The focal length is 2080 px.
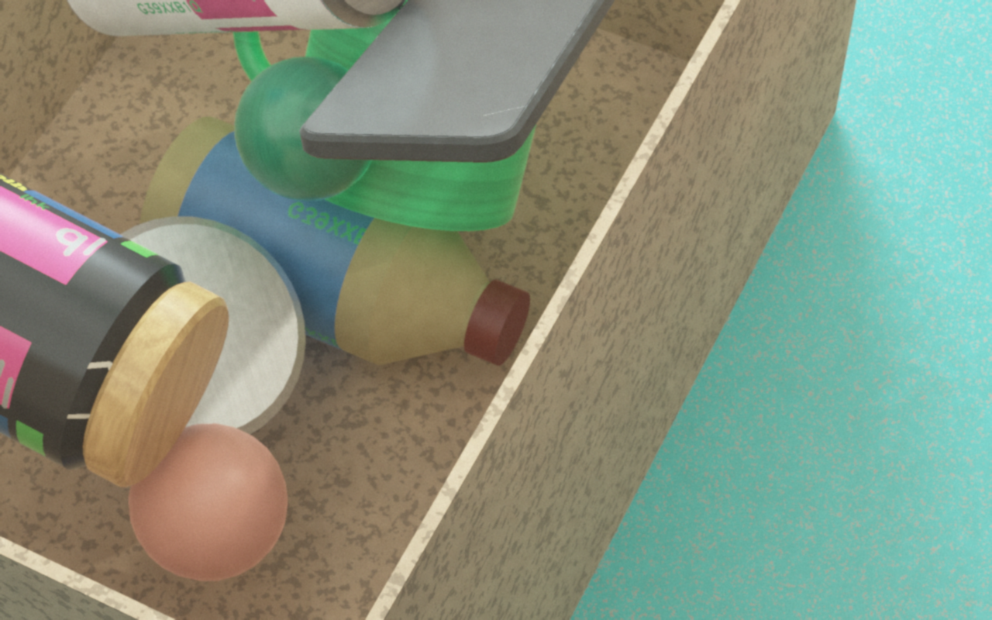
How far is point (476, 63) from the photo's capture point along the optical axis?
64.3 cm

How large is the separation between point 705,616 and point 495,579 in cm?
16.1

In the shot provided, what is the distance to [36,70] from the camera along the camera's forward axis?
2.812 ft

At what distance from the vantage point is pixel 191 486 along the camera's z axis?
0.69m

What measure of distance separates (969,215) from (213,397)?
323 mm

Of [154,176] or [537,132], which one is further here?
[537,132]

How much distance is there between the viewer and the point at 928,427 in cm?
79.8

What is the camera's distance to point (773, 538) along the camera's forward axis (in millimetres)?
774

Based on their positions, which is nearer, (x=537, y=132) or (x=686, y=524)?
(x=686, y=524)

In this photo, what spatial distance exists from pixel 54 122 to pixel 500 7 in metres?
0.28

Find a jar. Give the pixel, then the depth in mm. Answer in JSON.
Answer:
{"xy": [97, 340], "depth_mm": 637}

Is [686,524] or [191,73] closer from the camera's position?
[686,524]

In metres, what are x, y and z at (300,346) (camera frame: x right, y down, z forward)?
(-0.071, 0.013, 0.752)

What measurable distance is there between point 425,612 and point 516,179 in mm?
256

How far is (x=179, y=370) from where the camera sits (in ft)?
2.16

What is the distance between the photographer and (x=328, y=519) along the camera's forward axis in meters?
0.78

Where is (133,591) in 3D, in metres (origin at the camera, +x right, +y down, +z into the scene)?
(-0.133, 0.103, 0.764)

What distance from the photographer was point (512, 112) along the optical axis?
0.61m

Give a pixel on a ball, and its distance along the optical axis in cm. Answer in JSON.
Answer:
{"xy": [210, 504], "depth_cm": 68.6}
